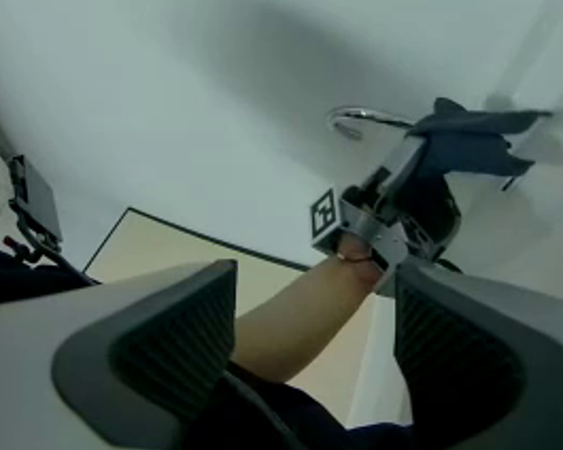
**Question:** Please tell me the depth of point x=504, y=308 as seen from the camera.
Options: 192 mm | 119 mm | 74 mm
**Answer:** 74 mm

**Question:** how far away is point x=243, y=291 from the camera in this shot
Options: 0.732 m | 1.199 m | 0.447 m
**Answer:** 1.199 m

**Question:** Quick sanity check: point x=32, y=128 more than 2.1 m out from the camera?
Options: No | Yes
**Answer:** No

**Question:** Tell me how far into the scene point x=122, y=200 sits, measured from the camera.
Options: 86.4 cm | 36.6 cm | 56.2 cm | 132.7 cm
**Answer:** 132.7 cm

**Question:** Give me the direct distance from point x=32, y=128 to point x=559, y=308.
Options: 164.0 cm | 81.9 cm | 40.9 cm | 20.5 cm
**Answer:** 164.0 cm

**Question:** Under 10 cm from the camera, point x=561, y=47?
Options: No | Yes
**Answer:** No

